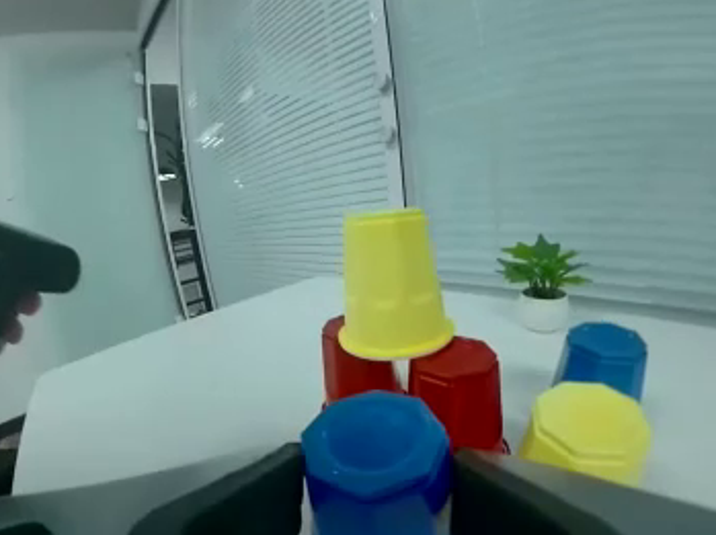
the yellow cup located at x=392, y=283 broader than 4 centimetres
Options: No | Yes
Yes
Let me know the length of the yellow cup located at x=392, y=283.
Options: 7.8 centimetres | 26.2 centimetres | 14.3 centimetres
7.8 centimetres
